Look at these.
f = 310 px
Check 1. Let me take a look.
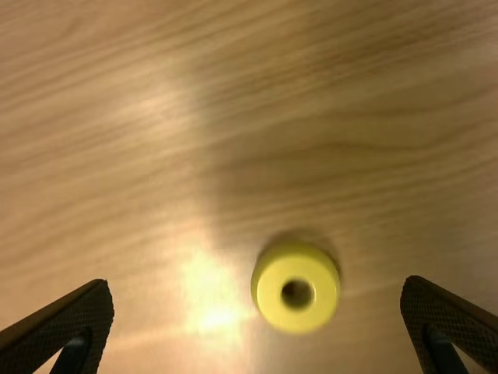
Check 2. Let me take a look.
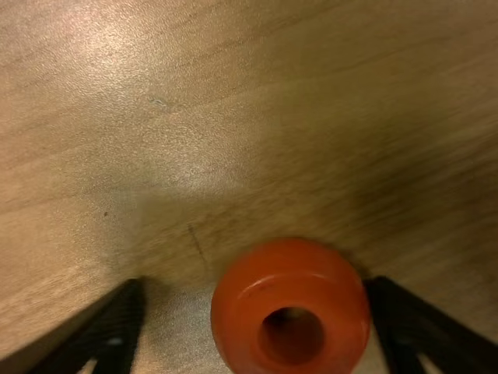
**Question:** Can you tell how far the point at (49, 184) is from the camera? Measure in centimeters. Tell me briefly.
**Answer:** Measured from the camera, the point at (49, 184) is 9.0 cm away.

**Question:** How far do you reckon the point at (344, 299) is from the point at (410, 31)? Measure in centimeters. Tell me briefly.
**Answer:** The straight-line distance between the point at (344, 299) and the point at (410, 31) is 7.3 cm.

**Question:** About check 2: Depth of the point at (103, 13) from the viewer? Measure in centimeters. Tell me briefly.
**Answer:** The camera sees the point at (103, 13) at a depth of 8.0 cm.

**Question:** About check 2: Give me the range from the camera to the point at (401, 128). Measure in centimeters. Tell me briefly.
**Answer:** The z-distance from the camera to the point at (401, 128) is 8.6 cm.

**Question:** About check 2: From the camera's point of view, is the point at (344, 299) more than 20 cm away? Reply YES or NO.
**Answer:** NO.

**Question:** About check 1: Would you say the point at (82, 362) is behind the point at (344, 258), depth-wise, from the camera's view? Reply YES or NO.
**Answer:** NO.

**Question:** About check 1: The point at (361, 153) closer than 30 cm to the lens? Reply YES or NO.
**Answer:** YES.

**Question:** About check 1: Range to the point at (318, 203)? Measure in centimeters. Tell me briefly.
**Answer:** The point at (318, 203) sits 17.6 cm from the camera.

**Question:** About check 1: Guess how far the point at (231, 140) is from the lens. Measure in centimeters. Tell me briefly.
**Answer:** The point at (231, 140) is at a depth of 17.6 cm.

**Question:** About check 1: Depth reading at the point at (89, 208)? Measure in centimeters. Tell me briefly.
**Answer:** From where the picture was taken, the point at (89, 208) is about 18.5 cm away.

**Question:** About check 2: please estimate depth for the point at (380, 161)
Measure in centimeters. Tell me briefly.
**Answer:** The distance between the lens and the point at (380, 161) is 8.8 cm.

